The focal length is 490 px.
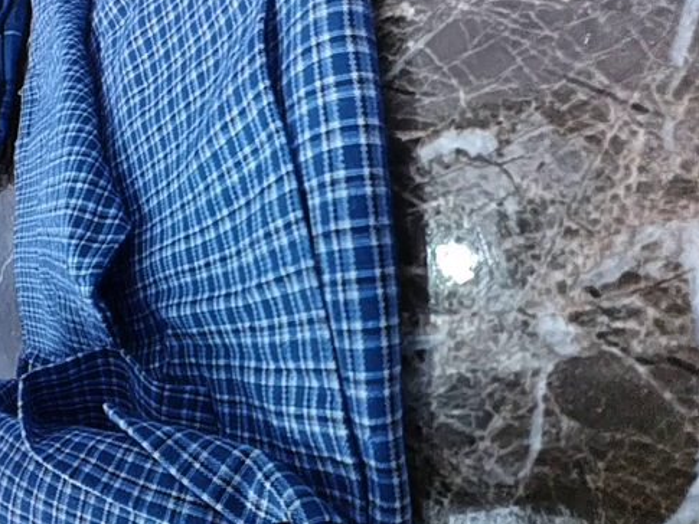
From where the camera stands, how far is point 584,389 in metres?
0.067

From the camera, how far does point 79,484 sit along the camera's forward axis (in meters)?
0.106

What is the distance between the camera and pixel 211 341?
120mm

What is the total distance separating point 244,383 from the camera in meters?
0.112

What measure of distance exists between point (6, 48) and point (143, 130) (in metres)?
0.331

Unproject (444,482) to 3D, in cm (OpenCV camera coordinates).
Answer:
(1.8, 4.0, 8.2)

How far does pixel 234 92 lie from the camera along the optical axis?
4.20 inches

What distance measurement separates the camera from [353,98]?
0.085 meters

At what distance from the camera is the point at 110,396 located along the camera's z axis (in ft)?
0.464

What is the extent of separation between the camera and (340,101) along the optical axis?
0.281 feet

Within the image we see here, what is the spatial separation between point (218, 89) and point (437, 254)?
0.223ft

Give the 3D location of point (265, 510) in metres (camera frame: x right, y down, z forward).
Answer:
(-0.017, 0.051, 0.092)

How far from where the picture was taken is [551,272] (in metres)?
0.071

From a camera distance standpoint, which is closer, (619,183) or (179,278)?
(619,183)

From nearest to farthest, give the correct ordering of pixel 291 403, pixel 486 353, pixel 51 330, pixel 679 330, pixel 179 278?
pixel 679 330 < pixel 486 353 < pixel 291 403 < pixel 179 278 < pixel 51 330

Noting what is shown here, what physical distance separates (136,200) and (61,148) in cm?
3.9

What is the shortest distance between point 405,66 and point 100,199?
10.2cm

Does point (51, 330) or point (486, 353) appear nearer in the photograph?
point (486, 353)

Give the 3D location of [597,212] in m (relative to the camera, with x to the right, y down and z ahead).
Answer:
(0.036, -0.007, 0.066)

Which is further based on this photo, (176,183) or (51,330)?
(51,330)

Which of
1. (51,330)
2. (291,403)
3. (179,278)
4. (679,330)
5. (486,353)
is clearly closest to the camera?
(679,330)

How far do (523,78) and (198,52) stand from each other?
0.091 metres

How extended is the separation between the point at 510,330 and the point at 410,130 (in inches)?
1.56
